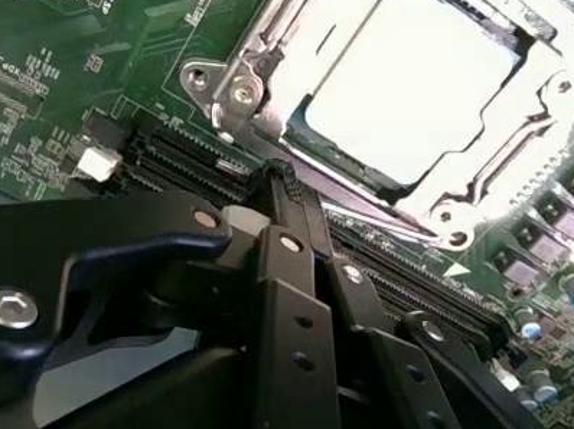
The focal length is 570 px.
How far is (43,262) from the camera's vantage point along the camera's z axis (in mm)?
81

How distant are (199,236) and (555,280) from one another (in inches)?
5.45

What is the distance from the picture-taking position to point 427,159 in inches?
6.47

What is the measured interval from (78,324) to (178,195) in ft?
0.116

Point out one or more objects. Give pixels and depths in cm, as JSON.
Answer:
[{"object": "cpu", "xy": [417, 79], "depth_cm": 15.2}]

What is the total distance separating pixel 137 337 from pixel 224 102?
73mm

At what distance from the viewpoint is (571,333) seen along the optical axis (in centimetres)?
20.8

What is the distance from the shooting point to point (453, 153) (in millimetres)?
164

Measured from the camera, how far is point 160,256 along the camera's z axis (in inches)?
4.07

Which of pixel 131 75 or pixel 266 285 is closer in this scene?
pixel 266 285

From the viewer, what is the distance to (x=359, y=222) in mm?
180

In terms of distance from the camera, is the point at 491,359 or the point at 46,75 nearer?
the point at 46,75

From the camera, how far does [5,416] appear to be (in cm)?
6.9

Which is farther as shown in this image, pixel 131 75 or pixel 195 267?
pixel 131 75

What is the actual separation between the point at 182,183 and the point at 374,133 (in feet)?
0.188

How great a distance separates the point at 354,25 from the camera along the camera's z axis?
0.479ft

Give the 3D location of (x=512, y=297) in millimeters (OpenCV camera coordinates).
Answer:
(76, 28, 199)

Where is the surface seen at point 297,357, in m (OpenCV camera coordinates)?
(0.002, 0.022, 0.086)
